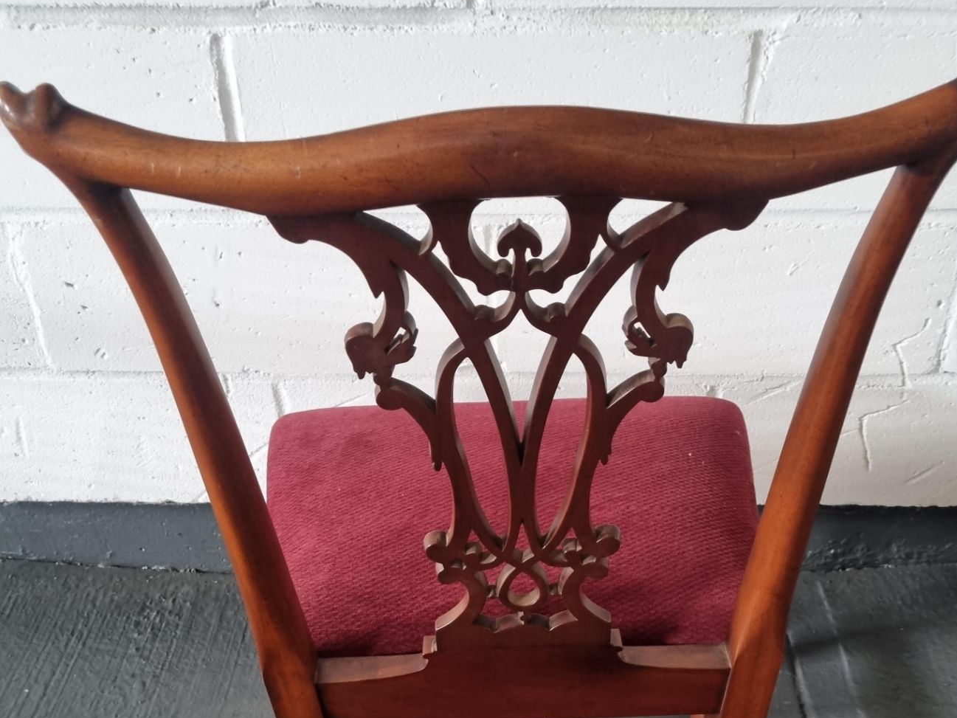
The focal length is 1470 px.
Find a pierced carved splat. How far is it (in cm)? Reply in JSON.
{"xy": [451, 258], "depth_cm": 98.4}
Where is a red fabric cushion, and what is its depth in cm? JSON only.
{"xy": [398, 499], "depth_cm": 134.1}
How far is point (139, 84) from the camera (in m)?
1.644
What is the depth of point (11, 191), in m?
1.757
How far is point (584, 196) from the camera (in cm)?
94.9
